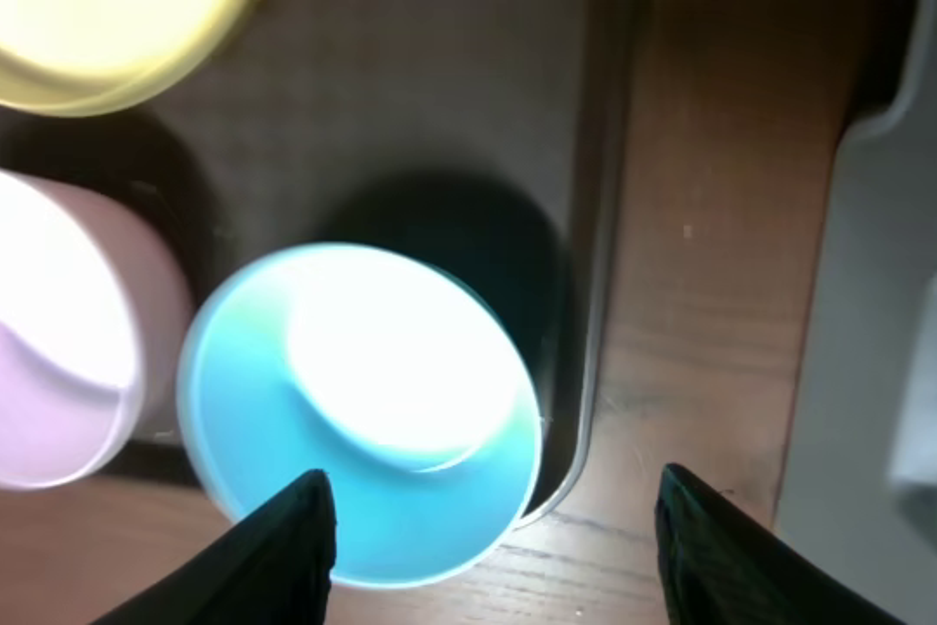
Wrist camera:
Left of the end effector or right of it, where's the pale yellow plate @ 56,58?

Left

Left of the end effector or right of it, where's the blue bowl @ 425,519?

Left

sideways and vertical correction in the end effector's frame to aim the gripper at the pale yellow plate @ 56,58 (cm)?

16 cm to the left / 7 cm up

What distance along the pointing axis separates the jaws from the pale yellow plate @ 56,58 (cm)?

~16 cm

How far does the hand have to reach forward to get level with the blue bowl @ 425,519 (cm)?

~9 cm

